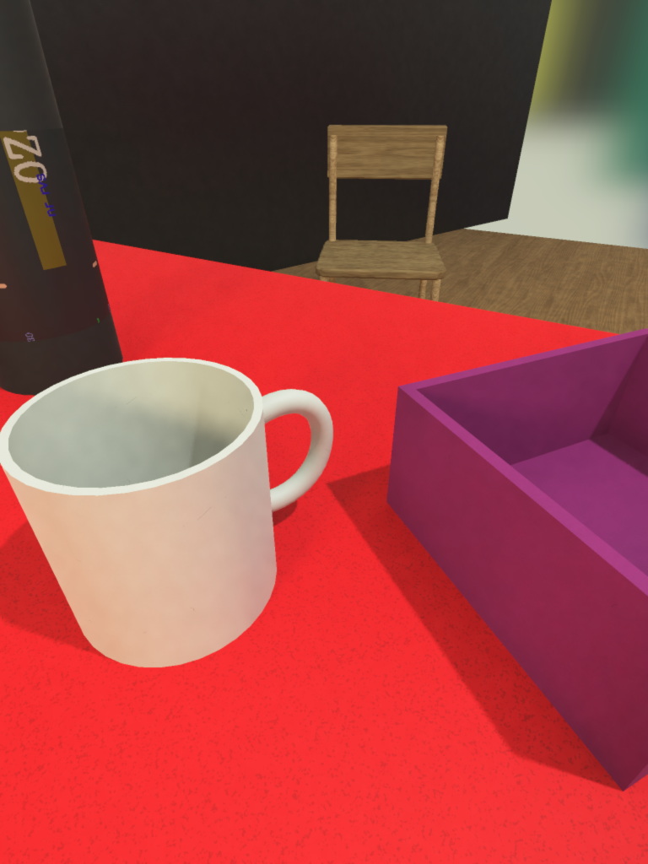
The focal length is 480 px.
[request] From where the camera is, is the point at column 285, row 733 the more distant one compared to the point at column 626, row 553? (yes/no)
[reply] No.
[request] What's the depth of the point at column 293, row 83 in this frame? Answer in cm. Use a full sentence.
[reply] The point at column 293, row 83 appears at a camera distance of 270.7 cm.
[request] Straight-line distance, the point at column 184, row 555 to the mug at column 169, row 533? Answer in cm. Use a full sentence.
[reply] Measured point to point, the point at column 184, row 555 and the mug at column 169, row 533 are 1.1 cm apart.
